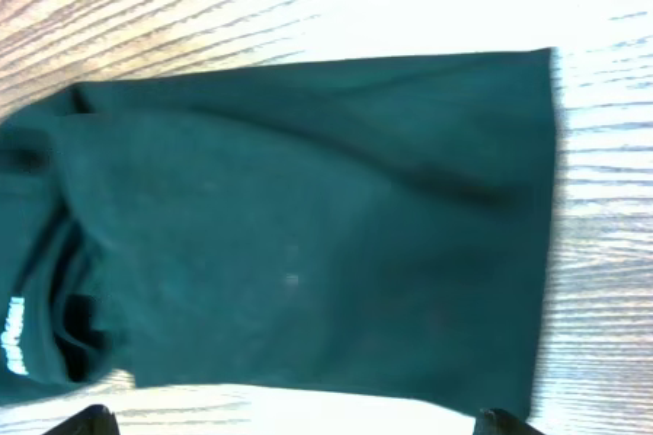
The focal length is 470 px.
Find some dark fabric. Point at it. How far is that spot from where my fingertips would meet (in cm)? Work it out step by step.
Where the fingertips would meet: at (292, 433), depth ≈ 9.5 cm
Dark fabric: at (266, 226), depth ≈ 24.9 cm
Ahead = object depth − fingertip depth = 24.9 − 9.5 = 15.4 cm
Right of the fingertips ≈ -1.4 cm
Down from the fingertips ≈ -5.3 cm
Distance = √(ahead² + right² + down²) = √(15.4² + (-1.4)² + (-5.3)²) = 16.3 cm
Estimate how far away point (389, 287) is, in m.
0.242
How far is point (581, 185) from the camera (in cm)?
20.3
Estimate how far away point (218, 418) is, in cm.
31.0
